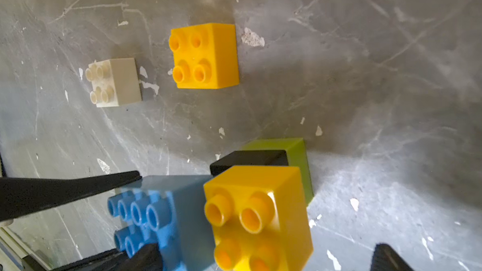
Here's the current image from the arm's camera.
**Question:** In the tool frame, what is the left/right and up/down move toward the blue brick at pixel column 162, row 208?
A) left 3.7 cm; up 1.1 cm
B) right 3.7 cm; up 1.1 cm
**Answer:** A

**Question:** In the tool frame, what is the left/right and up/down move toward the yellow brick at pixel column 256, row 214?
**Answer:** Left 0.2 cm; up 1.7 cm

